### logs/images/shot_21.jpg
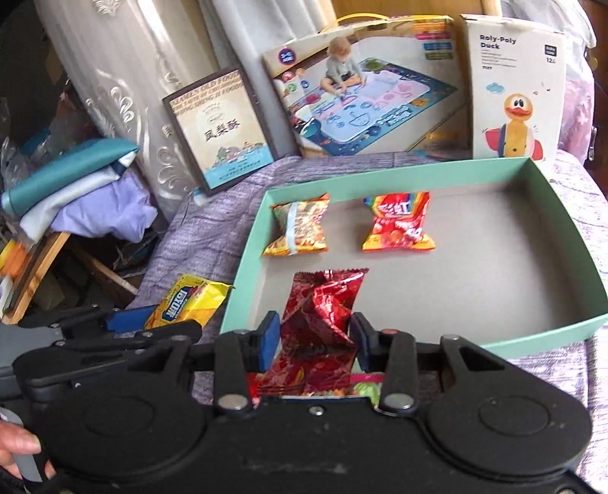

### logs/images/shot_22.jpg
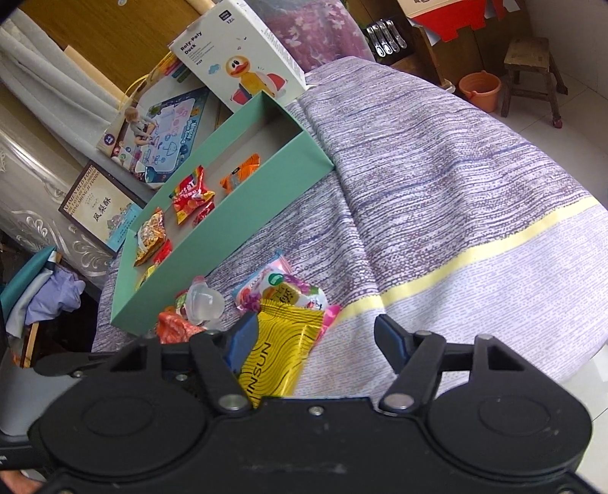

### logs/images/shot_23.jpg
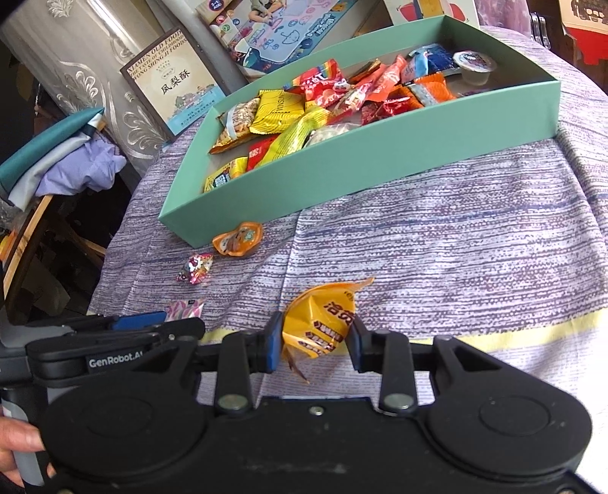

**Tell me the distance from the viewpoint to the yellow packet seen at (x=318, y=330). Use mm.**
125 millimetres

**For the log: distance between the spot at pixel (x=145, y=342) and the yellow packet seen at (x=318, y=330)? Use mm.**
102 millimetres

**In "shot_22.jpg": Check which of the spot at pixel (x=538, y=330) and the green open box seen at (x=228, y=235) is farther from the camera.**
the green open box seen at (x=228, y=235)

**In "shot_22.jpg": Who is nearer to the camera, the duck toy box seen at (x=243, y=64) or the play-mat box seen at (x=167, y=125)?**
the duck toy box

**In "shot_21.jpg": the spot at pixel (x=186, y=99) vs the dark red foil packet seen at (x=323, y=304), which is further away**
the spot at pixel (x=186, y=99)

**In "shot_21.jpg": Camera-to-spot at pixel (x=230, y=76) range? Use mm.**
428 millimetres

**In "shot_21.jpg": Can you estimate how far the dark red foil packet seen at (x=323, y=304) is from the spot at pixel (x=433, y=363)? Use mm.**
64 millimetres

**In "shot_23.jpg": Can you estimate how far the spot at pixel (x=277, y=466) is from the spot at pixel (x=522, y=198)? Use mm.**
206 millimetres

